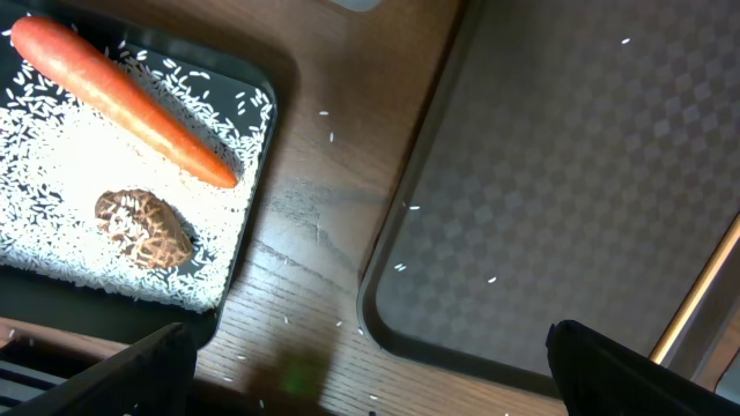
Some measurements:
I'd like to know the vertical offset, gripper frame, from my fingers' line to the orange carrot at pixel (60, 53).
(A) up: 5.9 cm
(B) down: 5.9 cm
A
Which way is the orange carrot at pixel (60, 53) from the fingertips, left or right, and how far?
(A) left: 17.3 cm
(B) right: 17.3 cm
A
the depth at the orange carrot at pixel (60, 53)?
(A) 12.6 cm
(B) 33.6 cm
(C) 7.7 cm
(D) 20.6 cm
D
